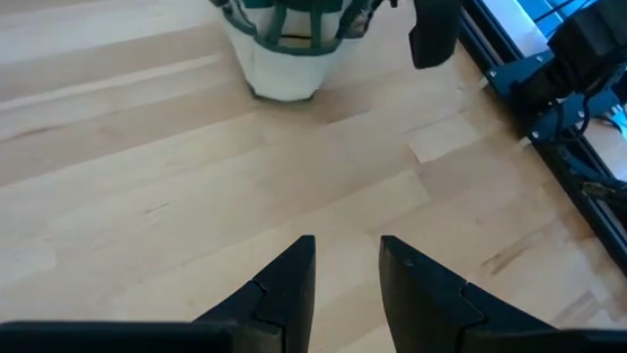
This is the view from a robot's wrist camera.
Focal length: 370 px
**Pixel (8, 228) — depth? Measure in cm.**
Somewhere near 33.2 centimeters.

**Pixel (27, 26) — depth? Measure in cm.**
Somewhere near 41.7 centimeters.

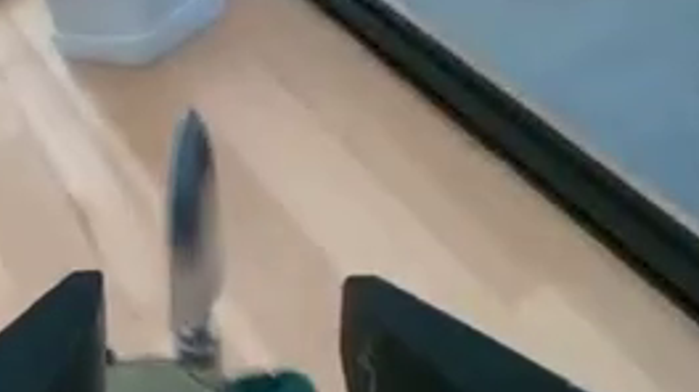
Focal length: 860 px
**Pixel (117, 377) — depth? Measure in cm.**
Somewhere near 22.7 centimeters.

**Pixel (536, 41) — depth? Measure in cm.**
Somewhere near 171.2 centimeters.

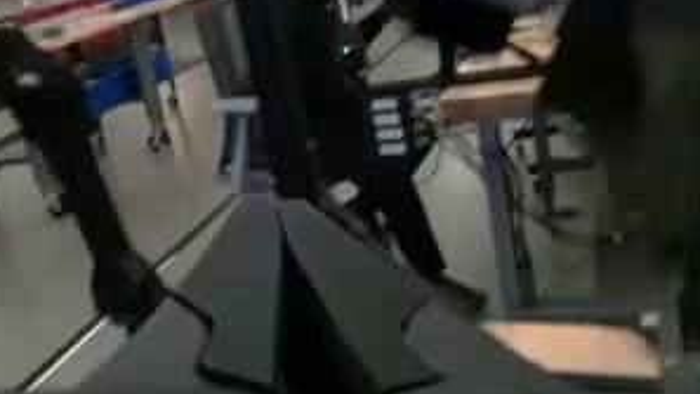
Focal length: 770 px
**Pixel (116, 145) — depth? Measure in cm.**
Somewhere near 516.5 centimeters.

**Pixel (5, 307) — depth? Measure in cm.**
Somewhere near 329.4 centimeters.

